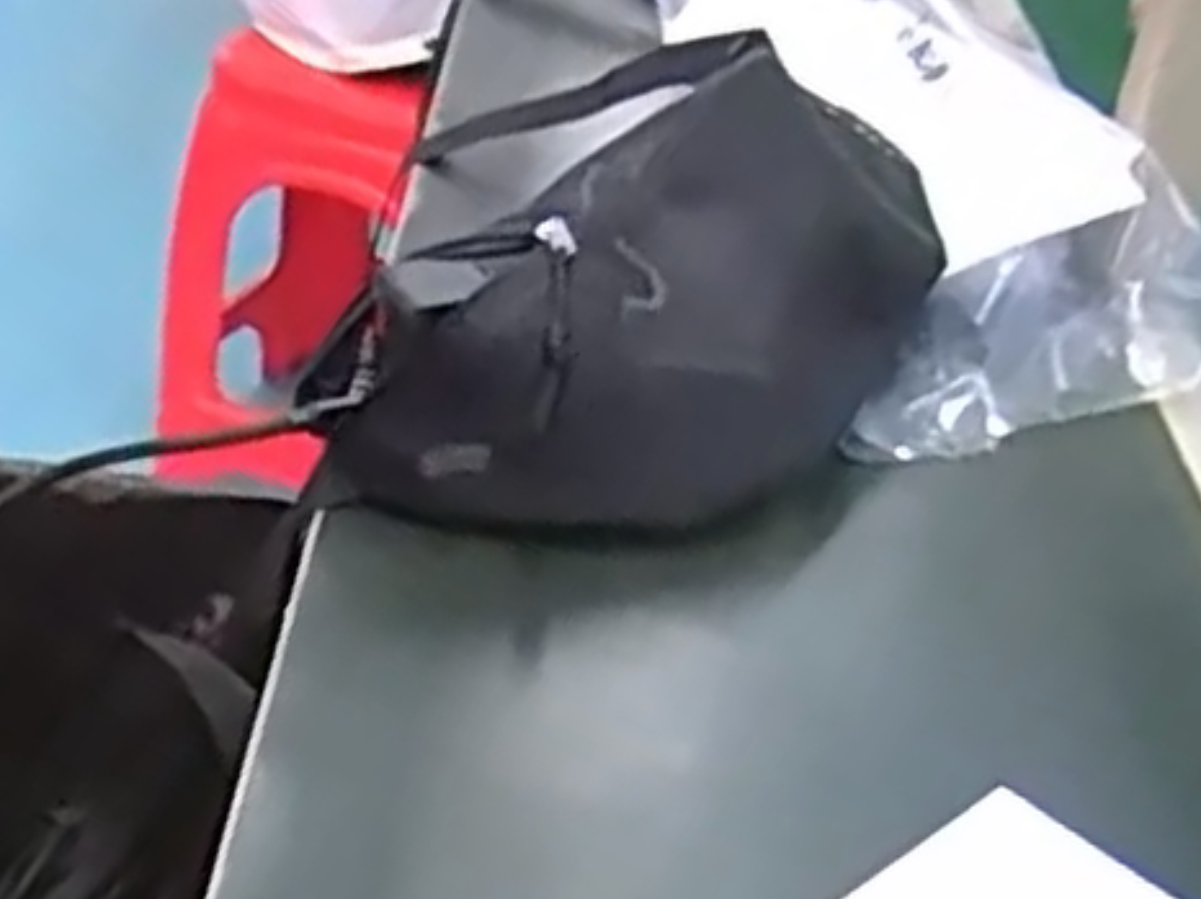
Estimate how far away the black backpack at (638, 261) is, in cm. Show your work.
Edge pixels: (375, 281), (932, 281)
Physical size: about 20.5 cm
Apparent size = 932 - 375 = 557 px
Focal length: about 1780 px
Depth = focal length * physical size / apparent size = 1780 * 20.5 / 557 = 65.5 cm
